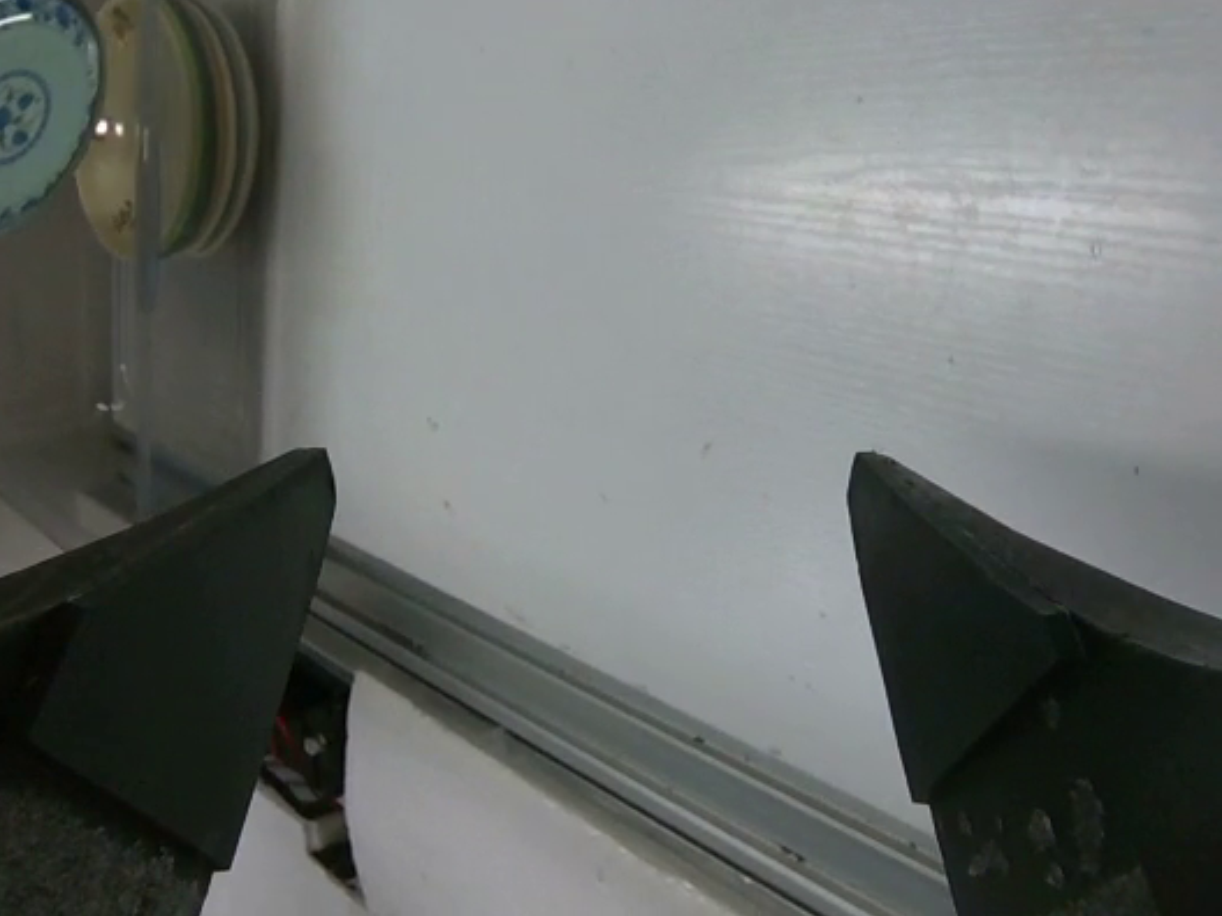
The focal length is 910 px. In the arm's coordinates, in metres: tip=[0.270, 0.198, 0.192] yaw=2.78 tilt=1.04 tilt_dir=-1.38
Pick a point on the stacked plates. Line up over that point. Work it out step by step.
Stacked plates: at (179, 121)
Where the gripper would land: (983, 403)
Offset right in the picture ≈ -0.392 m
Offset up in the picture ≈ 0.127 m
Picture right, in the arm's axes = (cos(yaw), sin(yaw)) = (cos(2.78), sin(2.78)) = (-0.935, 0.354)
Picture up, in the arm's axes = (-sin(yaw), cos(yaw)) = (-0.354, -0.935)
Move = offset right × picture right + offset up × picture up = -0.392 × (-0.935, 0.354) + 0.127 × (-0.354, -0.935) = (0.322, -0.258) m
Target = tip + move = (0.270, 0.198) + (0.322, -0.258) = (0.592, -0.060) m
Distance to move = √(0.322² + (-0.258)²) = 0.413 m
Already lined up (within 0.02 m)? 0.413 ≥ 0.02, so no
